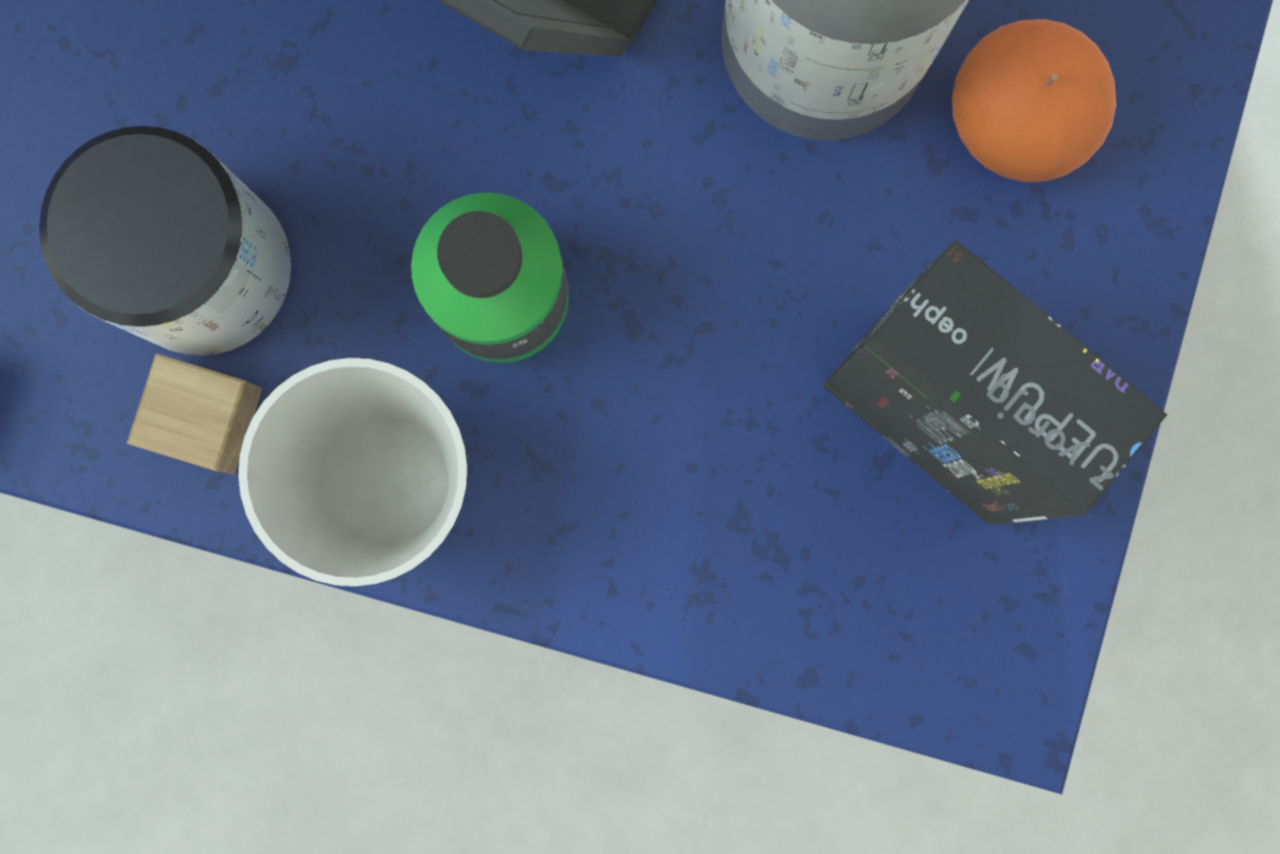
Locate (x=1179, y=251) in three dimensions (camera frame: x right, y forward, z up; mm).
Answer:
(226, 827, 73)

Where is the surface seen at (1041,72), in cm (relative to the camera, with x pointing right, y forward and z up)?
(15.7, 77.2, 13.8)

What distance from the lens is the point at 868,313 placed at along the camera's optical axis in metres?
0.83

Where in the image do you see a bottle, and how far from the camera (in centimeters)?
(491, 277), 70.9 centimeters

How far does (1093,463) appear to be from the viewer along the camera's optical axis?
0.64 m

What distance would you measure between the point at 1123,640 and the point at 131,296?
3.466 feet

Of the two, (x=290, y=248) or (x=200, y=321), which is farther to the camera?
(x=290, y=248)

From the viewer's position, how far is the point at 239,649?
62.11 inches

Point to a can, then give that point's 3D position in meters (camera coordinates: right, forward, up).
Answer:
(164, 242), at (-0.172, 0.717, 0.067)

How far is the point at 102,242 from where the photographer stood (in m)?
0.72

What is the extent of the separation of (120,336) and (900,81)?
1.107ft

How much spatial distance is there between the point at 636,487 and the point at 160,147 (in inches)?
9.34

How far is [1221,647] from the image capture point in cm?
157.8

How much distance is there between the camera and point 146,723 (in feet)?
5.16

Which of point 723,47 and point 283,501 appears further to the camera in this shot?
point 723,47

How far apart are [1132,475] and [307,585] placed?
900 mm

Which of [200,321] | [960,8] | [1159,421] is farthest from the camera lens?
[200,321]

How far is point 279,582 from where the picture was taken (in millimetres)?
1581

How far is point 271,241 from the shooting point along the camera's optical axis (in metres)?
0.78
